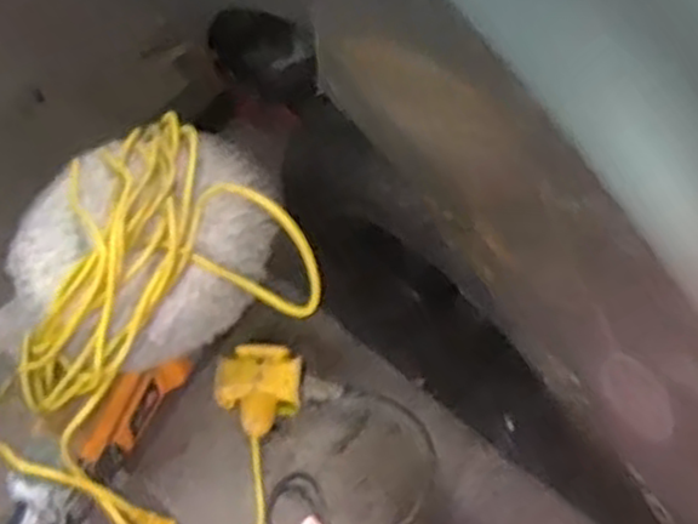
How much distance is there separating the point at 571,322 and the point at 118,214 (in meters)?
0.386

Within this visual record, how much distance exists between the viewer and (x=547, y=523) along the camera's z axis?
2.506ft

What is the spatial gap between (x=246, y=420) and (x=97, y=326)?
17.9 cm

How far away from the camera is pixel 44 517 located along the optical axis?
0.766m

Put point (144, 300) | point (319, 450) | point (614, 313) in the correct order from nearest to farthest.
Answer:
point (614, 313) < point (144, 300) < point (319, 450)

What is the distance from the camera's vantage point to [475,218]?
686 mm

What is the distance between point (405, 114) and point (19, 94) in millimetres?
1399

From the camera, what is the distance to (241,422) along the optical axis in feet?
2.709

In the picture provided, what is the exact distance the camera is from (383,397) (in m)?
0.822

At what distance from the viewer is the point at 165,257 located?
2.461 feet

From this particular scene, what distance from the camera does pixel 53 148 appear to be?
1.860 meters

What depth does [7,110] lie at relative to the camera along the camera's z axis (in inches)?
73.00

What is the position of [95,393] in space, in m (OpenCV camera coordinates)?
(-0.206, 0.108, 0.730)

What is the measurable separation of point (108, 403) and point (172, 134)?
0.250 m

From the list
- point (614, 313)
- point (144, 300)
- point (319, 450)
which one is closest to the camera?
point (614, 313)

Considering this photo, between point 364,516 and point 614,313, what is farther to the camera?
point 364,516

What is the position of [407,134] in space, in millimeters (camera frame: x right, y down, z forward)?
(48, -101, 687)

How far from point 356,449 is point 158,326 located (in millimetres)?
231

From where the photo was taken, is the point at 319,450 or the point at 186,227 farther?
the point at 319,450

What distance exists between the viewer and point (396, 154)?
27.32 inches

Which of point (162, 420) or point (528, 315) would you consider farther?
point (162, 420)

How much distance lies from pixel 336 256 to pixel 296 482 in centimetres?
56.2

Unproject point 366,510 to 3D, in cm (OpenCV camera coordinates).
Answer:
(1.7, 22.5, 78.0)
